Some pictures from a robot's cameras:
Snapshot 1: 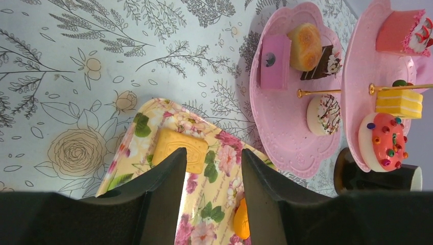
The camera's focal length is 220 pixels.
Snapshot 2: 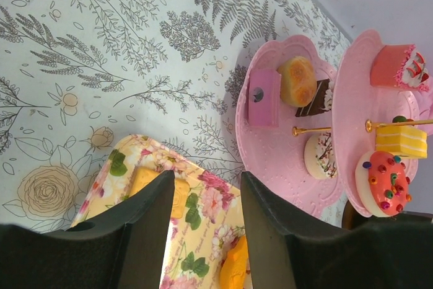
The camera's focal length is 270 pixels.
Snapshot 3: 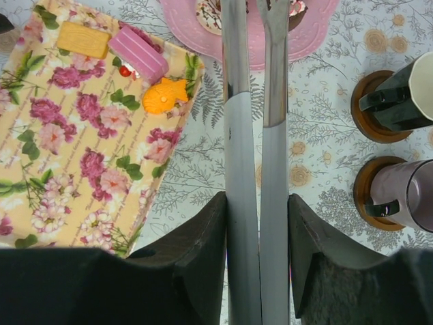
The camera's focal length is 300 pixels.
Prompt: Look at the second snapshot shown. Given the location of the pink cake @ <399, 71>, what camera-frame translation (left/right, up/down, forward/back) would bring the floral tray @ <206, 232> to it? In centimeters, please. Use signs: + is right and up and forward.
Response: [20.5, 17.0, 0.0]

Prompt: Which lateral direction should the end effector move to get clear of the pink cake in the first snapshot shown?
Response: left

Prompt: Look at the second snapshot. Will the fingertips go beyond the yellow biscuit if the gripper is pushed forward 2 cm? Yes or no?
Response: no

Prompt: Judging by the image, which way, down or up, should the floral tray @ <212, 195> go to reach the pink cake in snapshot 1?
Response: up

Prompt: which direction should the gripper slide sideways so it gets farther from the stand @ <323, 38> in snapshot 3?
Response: left

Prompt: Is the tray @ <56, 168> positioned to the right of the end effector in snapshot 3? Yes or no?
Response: no

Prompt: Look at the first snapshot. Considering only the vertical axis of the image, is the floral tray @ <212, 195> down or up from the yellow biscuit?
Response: down

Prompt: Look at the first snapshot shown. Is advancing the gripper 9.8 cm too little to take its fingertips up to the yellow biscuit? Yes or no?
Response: no

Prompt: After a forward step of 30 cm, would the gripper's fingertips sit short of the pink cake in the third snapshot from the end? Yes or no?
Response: no

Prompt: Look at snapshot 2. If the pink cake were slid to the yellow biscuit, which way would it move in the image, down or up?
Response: down

